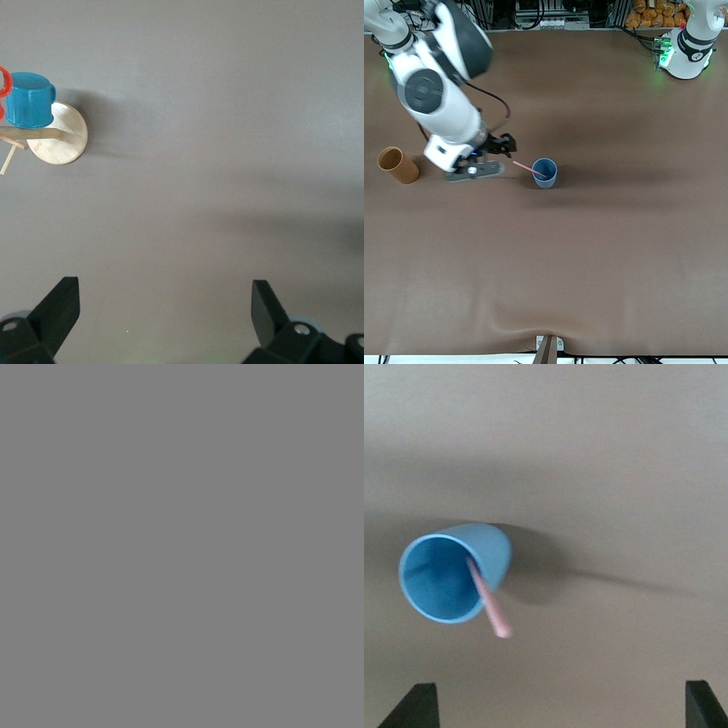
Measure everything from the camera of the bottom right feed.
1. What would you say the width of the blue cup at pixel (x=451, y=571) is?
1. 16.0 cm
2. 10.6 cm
2
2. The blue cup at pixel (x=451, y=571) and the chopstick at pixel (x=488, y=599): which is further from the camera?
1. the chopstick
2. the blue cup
2
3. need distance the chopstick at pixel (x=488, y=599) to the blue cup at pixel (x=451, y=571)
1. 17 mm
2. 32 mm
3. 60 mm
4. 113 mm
4
